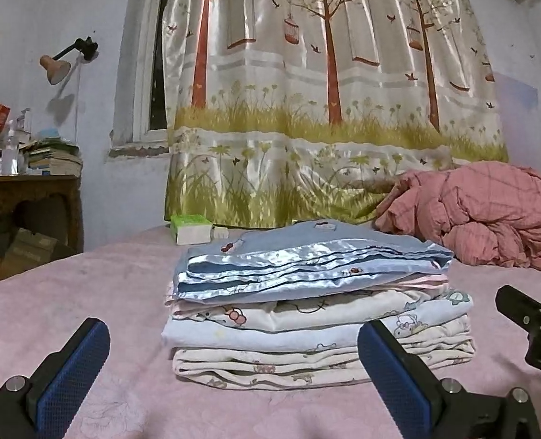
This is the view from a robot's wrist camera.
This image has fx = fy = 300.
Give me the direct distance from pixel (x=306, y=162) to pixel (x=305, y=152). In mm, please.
roughly 35 millimetres

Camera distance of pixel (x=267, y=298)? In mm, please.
roughly 238 millimetres

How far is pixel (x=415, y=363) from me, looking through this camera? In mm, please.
roughly 76 millimetres

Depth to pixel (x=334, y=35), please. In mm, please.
roughly 1020 millimetres

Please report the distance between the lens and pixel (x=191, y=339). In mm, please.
roughly 222 millimetres

